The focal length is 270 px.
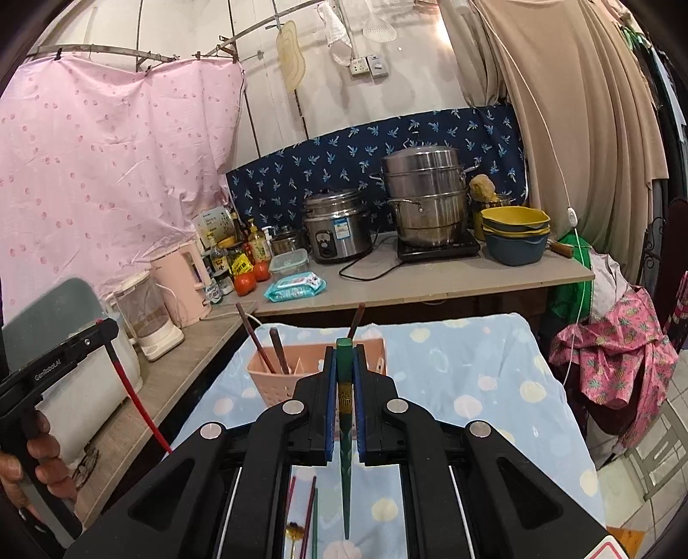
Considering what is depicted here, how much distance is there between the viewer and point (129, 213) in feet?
2.199

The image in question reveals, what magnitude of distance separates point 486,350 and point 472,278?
0.292 metres

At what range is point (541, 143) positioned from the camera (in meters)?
0.734

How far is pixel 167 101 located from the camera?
755mm

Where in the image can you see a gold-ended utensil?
(293, 529)

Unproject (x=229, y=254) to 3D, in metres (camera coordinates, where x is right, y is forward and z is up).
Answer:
(-0.512, 1.091, 0.152)

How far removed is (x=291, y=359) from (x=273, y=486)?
35.0cm

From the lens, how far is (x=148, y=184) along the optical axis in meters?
0.757

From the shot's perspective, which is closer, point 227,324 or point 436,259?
point 227,324

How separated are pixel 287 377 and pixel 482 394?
1.011 feet

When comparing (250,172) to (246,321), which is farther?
(250,172)

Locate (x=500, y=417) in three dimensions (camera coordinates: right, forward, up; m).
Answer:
(0.235, 0.320, -0.195)

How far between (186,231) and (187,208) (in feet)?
0.375

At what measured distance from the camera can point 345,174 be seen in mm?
1122

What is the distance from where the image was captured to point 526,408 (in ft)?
1.039

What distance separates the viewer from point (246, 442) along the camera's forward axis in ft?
0.205

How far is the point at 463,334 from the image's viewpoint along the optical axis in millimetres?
514

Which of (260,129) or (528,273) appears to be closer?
(528,273)
